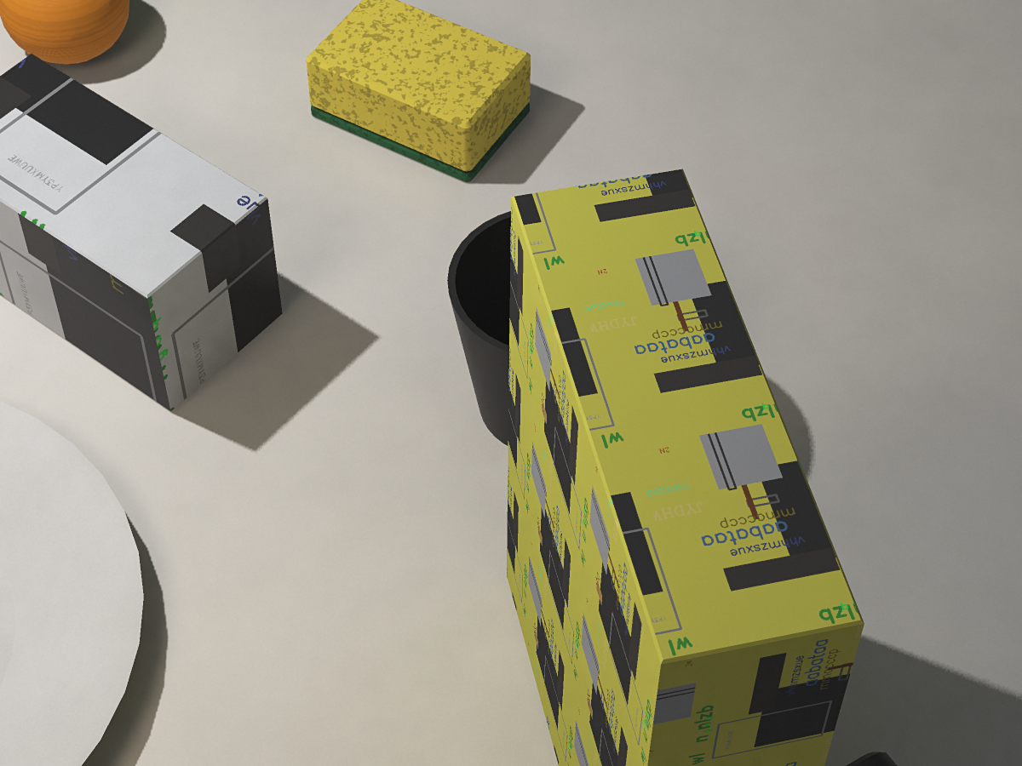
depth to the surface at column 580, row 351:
57 centimetres
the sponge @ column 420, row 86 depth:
90 centimetres
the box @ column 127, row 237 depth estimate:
79 centimetres
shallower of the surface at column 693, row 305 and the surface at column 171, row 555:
the surface at column 693, row 305
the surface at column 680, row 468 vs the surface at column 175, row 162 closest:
the surface at column 680, row 468
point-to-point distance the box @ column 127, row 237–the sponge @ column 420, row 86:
17 centimetres
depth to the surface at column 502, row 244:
80 centimetres
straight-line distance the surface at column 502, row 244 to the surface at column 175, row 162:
14 centimetres
